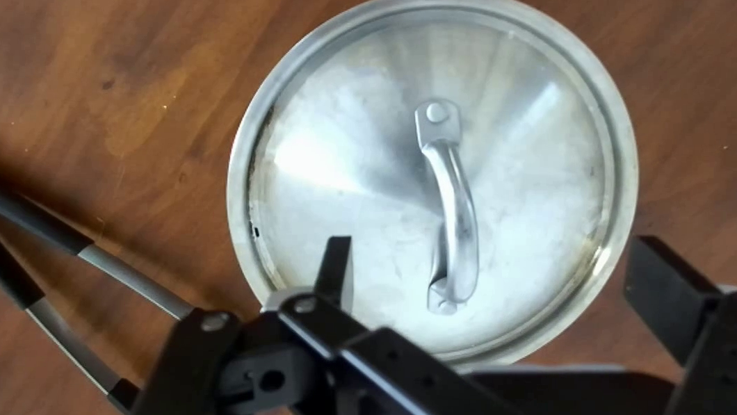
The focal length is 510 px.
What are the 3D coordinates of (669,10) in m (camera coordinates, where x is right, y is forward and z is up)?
(0.172, 0.282, 0.113)

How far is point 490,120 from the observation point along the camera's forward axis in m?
0.217

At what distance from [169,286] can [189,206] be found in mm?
60

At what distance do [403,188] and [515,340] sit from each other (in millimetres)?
104

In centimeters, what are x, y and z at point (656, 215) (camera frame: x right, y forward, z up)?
(18.6, 32.0, -0.5)

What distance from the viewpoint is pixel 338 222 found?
233mm

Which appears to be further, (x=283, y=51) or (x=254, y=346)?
(x=283, y=51)

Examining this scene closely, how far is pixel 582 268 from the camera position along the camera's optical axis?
0.809 ft

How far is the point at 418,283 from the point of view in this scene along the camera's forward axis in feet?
0.791

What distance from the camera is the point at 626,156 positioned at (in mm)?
227

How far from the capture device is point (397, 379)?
8.6cm

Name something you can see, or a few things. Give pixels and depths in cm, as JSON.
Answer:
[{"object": "lid", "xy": [357, 222], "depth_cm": 23.2}]

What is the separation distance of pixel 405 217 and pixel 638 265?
10.3 centimetres

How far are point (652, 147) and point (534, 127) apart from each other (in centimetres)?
13.4

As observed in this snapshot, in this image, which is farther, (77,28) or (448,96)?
(77,28)

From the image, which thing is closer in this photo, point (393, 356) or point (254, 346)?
point (393, 356)

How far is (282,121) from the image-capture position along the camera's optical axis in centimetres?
22.4

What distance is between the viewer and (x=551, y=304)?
0.825 ft
